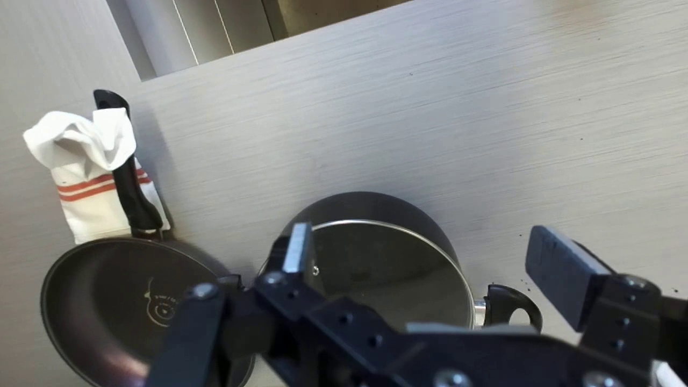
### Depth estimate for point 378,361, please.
Depth: 0.079m.

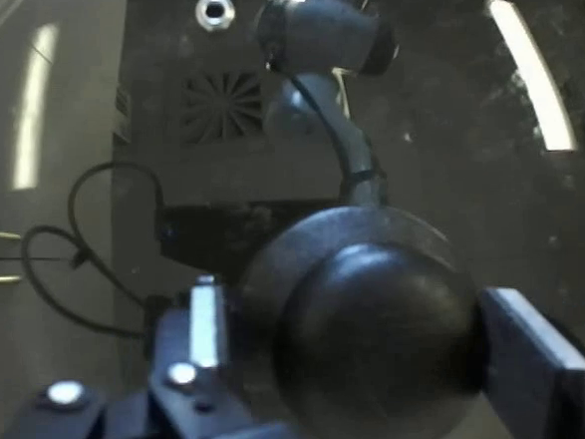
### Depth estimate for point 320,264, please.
Depth: 0.154m.

